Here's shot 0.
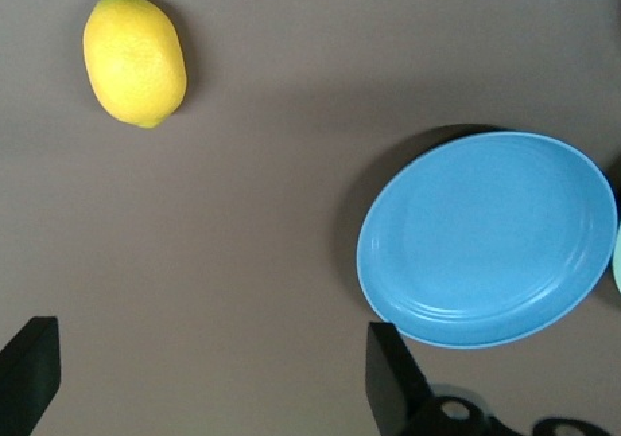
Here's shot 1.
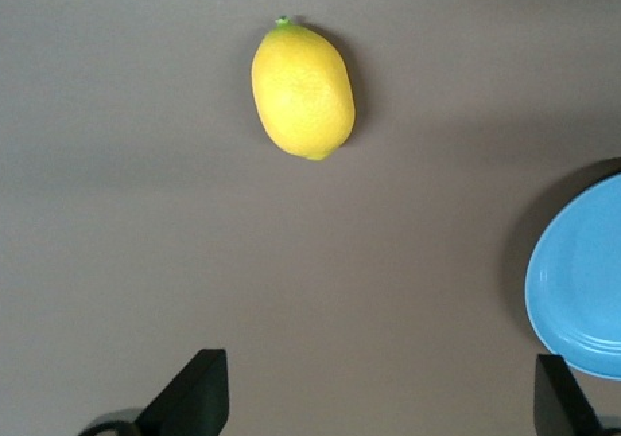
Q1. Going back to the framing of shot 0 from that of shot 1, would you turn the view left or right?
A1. Right.

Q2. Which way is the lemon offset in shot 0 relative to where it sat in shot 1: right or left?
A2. Left.

